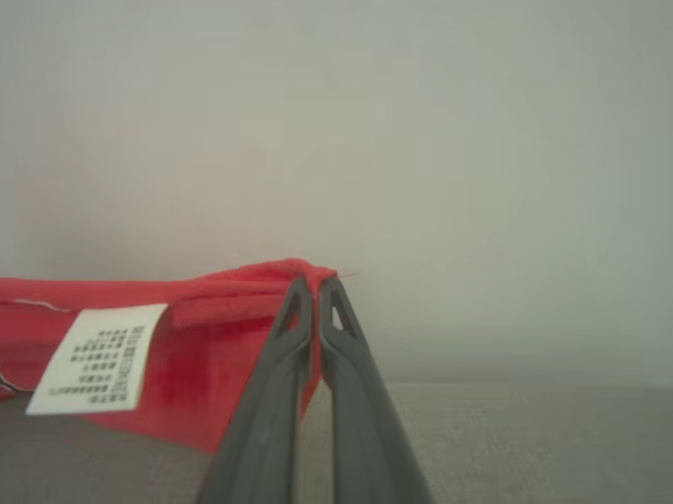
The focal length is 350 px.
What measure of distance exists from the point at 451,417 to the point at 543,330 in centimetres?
18.9

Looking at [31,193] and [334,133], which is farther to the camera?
[31,193]

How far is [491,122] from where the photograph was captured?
0.841 feet

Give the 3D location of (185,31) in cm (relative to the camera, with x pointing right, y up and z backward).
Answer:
(-10.6, 15.5, -24.8)

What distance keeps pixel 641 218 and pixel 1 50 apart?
20.39 inches

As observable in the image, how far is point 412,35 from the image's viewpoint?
9.40 inches

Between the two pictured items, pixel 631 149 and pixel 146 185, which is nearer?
pixel 631 149

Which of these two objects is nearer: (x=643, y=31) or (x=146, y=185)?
(x=643, y=31)

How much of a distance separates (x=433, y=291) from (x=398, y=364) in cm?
10.2

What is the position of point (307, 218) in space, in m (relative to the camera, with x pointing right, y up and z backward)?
(-0.025, 0.029, -0.303)

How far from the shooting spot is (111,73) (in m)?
0.263

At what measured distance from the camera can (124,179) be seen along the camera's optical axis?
300 millimetres

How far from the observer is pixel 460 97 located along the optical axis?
0.825ft

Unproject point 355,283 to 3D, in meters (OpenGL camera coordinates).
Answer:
(0.018, -0.030, -0.328)

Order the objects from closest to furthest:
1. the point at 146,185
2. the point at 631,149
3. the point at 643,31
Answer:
the point at 643,31 → the point at 631,149 → the point at 146,185

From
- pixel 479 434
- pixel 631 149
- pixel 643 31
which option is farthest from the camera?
pixel 631 149

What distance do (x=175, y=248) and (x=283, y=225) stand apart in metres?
0.111

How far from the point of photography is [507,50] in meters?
0.236

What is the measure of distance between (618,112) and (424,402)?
24.1cm

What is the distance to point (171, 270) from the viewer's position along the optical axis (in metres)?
0.340

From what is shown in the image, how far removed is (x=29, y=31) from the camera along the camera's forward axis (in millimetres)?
253

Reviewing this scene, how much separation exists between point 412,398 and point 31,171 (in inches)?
14.73

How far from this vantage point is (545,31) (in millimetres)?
230
